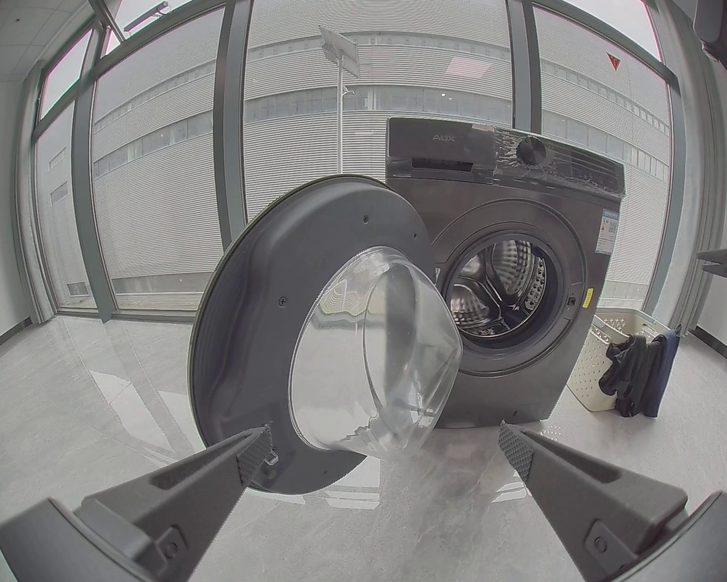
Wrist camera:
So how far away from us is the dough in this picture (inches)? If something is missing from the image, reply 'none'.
none
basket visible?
Yep.
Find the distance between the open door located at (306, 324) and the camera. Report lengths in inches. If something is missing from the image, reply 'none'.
8.8 inches.
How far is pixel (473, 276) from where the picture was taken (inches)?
30.6 inches.
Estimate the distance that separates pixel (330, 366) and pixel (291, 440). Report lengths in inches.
3.7 inches.
